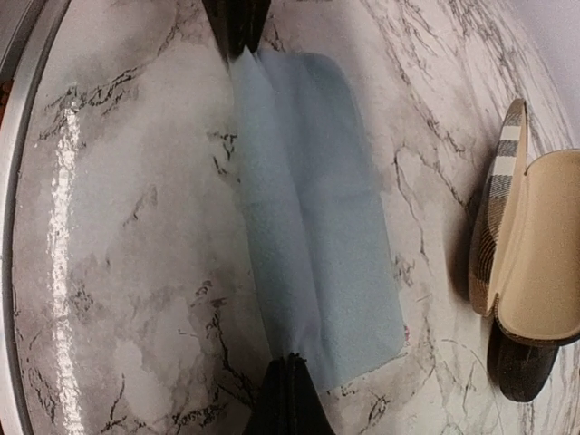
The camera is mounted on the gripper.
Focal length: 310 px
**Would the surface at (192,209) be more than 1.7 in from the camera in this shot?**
yep

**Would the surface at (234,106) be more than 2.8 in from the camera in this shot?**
yep

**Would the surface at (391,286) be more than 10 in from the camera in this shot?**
nope

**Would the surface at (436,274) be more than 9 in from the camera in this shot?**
nope

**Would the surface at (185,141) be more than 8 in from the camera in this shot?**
nope

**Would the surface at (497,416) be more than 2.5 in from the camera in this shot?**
yep

